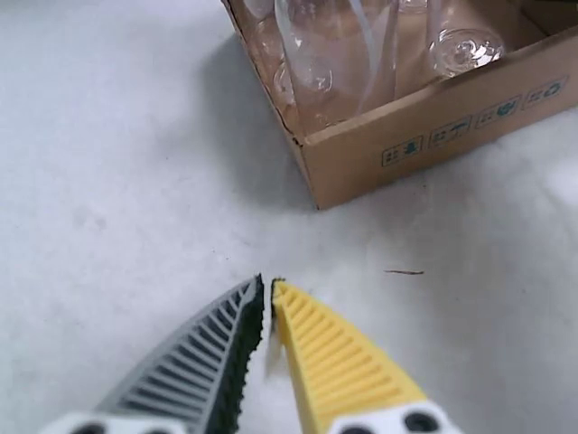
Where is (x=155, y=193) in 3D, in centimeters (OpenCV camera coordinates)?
(-7.3, -1.3, 22.0)

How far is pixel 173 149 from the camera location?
0.766 ft

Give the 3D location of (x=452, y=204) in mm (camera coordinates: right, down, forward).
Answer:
(74, -6, 185)

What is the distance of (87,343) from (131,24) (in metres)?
0.23

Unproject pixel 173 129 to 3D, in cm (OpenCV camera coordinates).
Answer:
(-6.9, -5.2, 24.2)

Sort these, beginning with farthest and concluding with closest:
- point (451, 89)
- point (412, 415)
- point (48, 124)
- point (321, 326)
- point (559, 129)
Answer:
point (48, 124) > point (559, 129) > point (451, 89) > point (321, 326) > point (412, 415)

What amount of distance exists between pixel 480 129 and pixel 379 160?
0.05m

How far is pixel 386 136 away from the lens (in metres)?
0.16

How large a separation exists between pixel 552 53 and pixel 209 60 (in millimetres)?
194

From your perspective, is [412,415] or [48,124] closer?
[412,415]

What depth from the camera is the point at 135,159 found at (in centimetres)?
23.5

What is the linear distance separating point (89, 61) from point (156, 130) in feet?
0.32

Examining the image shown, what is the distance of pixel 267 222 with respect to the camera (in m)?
0.20

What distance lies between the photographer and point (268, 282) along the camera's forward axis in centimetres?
18.3

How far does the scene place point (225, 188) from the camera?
0.21 m

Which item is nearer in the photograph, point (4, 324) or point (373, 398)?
point (373, 398)

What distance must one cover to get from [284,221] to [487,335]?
98 millimetres

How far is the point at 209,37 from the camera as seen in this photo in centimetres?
27.9

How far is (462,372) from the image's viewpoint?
151 mm

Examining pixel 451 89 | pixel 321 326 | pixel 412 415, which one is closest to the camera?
pixel 412 415

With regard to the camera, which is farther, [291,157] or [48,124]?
[48,124]

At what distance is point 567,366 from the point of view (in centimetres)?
14.5

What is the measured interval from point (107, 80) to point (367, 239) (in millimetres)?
209
